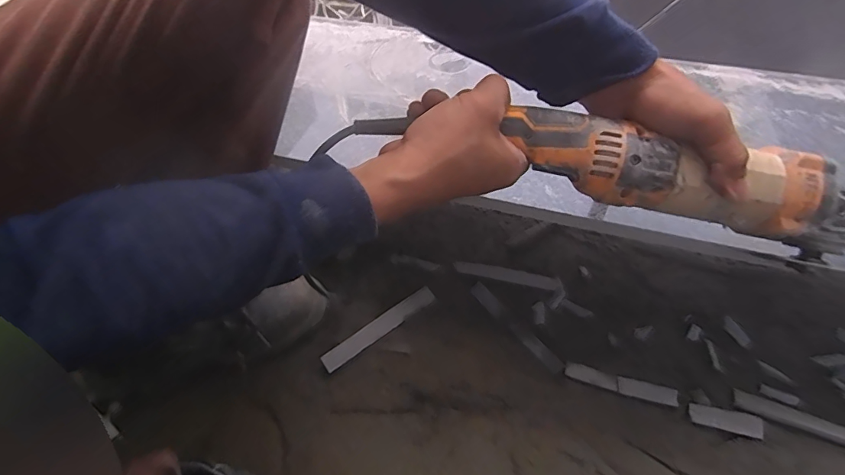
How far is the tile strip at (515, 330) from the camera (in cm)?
60.0
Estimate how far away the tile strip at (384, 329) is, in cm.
59.8
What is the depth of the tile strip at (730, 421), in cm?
51.0
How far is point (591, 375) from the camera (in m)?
0.554
